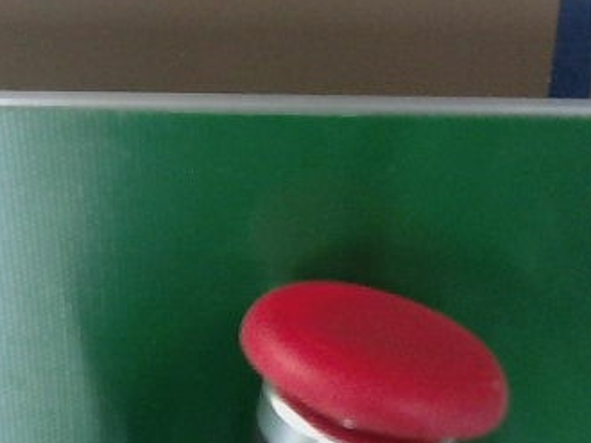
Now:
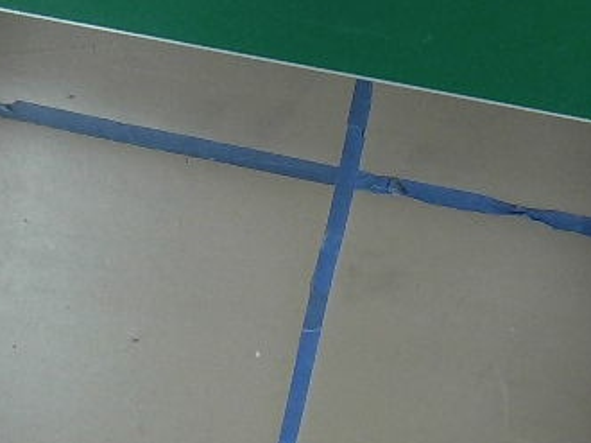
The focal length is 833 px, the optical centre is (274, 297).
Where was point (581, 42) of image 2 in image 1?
out of view
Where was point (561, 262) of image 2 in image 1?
out of view
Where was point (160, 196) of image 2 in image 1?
out of view
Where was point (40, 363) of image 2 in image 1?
out of view
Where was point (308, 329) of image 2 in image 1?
out of view
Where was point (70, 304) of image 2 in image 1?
out of view
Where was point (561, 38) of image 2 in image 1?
out of view
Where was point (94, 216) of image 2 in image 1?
out of view
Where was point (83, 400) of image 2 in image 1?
out of view
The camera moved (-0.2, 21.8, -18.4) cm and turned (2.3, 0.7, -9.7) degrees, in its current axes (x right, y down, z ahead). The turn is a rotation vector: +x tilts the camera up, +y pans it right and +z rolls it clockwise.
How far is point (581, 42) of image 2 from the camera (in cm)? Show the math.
Match in image 1: out of view, so can't triangulate
Estimated depth ≈ 34.1 cm
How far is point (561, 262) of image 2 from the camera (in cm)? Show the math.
Match in image 1: out of view, so can't triangulate
Estimated depth ≈ 43.9 cm
